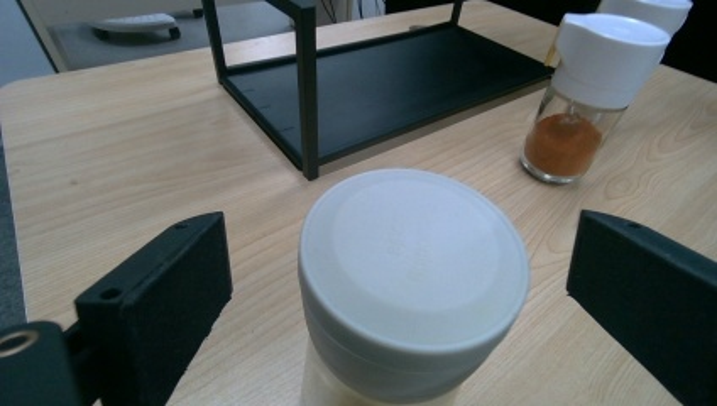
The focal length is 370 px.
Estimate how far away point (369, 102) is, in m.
0.428
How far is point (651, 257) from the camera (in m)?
0.075
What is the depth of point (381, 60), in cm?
50.9
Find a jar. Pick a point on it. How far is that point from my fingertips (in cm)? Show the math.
Where the fingertips would meet: pixel (389, 227), depth ≈ 11.4 cm
Jar: pixel (413, 279), depth ≈ 10.6 cm
Forward = object depth − fingertip depth = 10.6 − 11.4 = -0.8 cm
Right of the fingertips ≈ 0.6 cm
Down from the fingertips ≈ 1.5 cm
Total distance = √(forward² + right² + down²) = √((-0.8)² + 0.6² + 1.5²) = 1.8 cm
